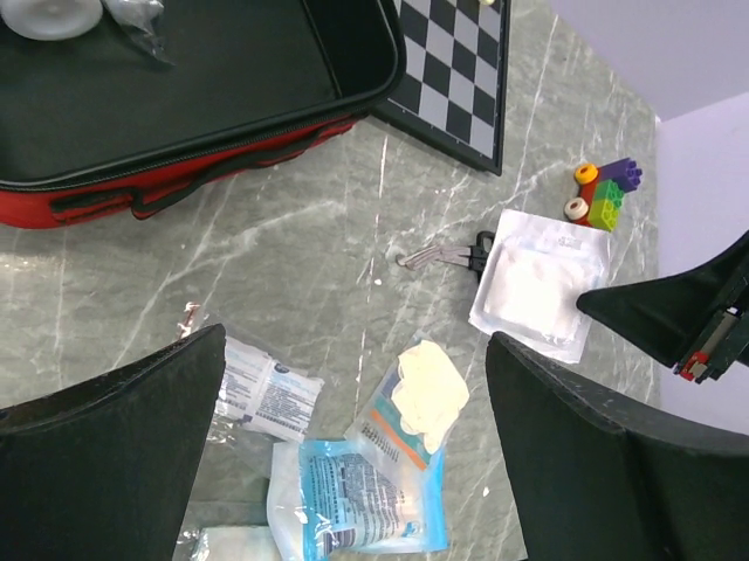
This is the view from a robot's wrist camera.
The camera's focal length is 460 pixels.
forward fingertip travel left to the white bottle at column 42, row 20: 17.4 centimeters.
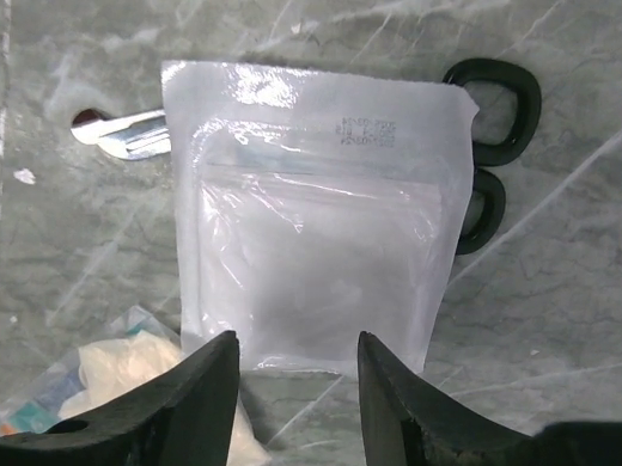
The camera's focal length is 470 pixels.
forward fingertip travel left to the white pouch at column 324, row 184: 3.9 centimeters.
